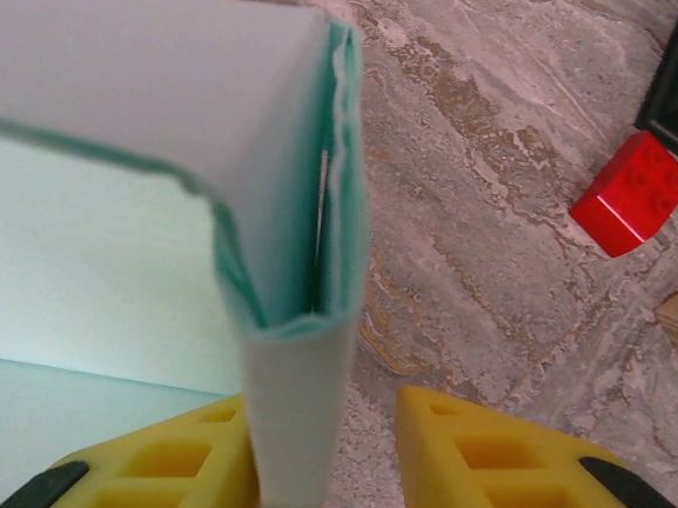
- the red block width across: 3.6 cm
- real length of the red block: 5.5 cm
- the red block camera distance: 21.4 cm
